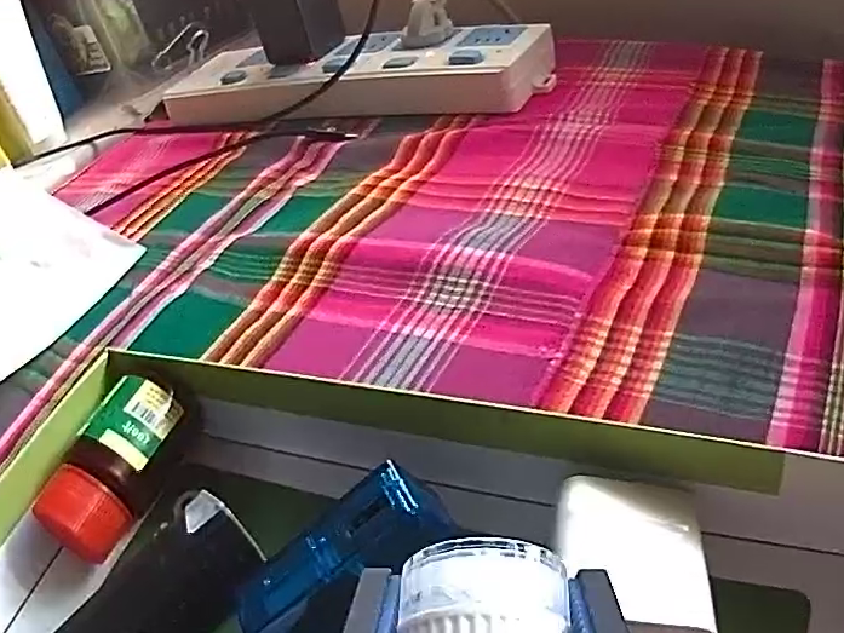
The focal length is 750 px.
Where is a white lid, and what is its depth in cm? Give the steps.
Position in the image: (482, 616)
Endpoints: (395, 618), (570, 618)
Size in pixels = 570 - 395 = 175 px
True size ≈ 2.6 cm
Depth = focal length * true size / size in pixels = 750 * 2.6 / 175 = 11.1 cm
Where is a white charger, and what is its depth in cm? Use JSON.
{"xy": [633, 562], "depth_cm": 14.6}
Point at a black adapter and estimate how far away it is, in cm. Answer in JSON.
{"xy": [293, 10], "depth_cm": 39.1}
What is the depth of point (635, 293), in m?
0.248
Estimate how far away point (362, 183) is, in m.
0.331
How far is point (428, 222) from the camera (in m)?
0.301
